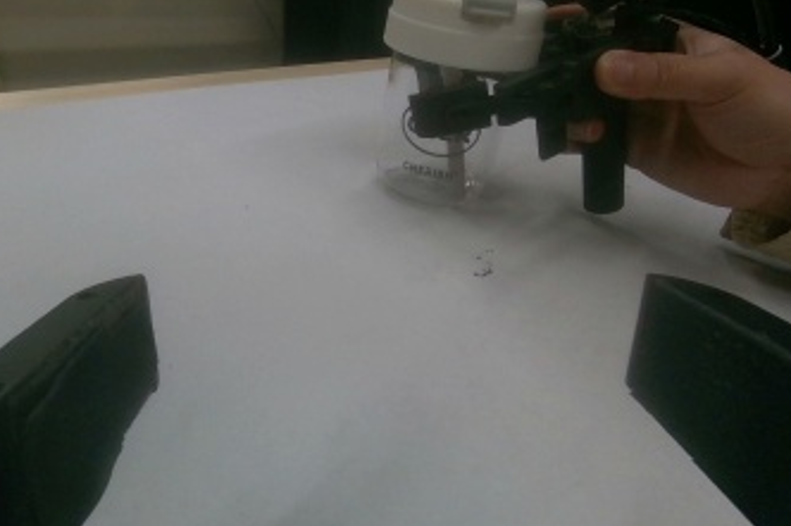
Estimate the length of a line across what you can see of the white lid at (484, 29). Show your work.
True span ≈ 7.5 cm
Endpoints: (388, 12), (543, 40)
Span in the image = √((543 − 388)² + (40 − 12)²) = 158 px
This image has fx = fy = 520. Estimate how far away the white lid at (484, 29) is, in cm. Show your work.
Depth = focal length × true span / span in the image = 520 × 7.5 / 158 = 24.7 cm
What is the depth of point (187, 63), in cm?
157.1
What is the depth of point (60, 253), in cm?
22.9
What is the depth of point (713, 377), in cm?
7.6
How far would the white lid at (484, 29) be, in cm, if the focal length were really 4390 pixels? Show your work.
Depth = focal length × true span / span in the image = 4390 × 7.5 / 158 = 208.4 cm
